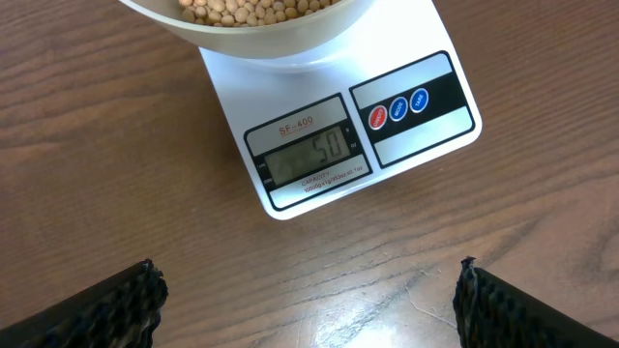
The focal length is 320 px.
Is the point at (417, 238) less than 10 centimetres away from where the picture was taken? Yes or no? no
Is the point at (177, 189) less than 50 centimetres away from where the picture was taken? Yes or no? yes
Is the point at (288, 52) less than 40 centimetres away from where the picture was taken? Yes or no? yes
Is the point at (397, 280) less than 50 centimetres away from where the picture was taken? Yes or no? yes
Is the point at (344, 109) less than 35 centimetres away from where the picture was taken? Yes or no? yes
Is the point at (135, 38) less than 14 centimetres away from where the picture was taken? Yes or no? no
